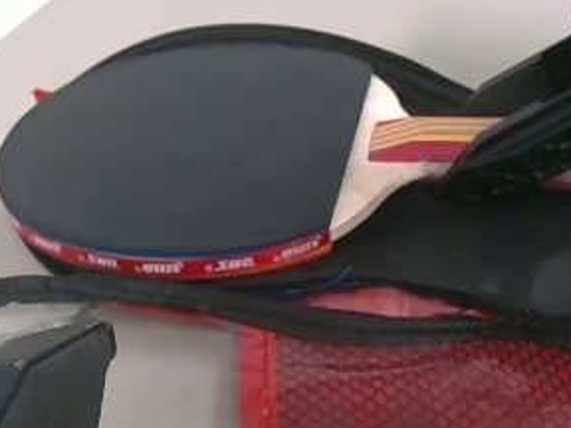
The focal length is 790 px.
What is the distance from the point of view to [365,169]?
0.961 ft

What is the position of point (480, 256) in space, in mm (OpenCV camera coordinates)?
(64, 14, 255)

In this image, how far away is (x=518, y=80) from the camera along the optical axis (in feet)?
0.936

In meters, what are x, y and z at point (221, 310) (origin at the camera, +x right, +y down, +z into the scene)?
(-0.021, 0.032, 0.258)

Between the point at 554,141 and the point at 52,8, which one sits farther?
the point at 52,8

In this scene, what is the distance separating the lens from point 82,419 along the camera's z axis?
9.1 cm

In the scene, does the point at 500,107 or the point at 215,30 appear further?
the point at 215,30

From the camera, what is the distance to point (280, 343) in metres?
0.245

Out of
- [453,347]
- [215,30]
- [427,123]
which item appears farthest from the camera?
[215,30]

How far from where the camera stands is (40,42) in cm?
45.6

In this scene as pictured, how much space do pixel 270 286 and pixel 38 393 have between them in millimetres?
186

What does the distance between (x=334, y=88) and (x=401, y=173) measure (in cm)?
7.6

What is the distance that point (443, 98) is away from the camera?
32.6 centimetres

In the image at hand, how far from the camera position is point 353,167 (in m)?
0.296

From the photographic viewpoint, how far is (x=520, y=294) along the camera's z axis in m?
0.238

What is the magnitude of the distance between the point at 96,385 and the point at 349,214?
185 millimetres

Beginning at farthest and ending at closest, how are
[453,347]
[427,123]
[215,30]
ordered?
[215,30] → [427,123] → [453,347]

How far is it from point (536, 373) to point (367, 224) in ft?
0.273

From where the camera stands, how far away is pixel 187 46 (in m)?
0.399

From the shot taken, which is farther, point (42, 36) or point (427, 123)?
point (42, 36)

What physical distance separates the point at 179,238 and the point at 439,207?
94mm

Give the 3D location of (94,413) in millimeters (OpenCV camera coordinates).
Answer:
(-24, 25, 96)

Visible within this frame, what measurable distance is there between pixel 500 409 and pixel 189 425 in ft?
0.307
